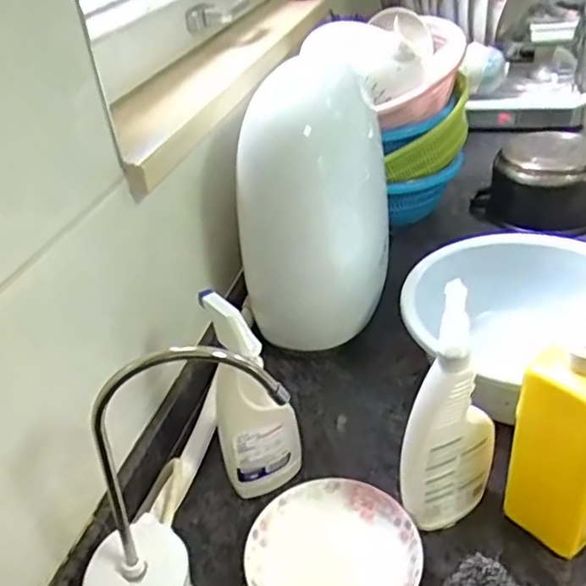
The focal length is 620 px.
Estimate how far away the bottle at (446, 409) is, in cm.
59.4
